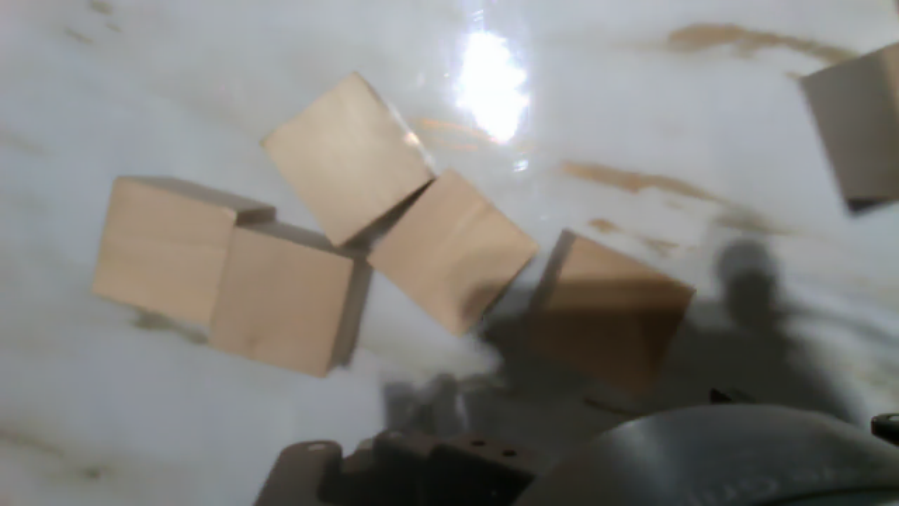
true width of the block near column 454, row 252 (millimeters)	48
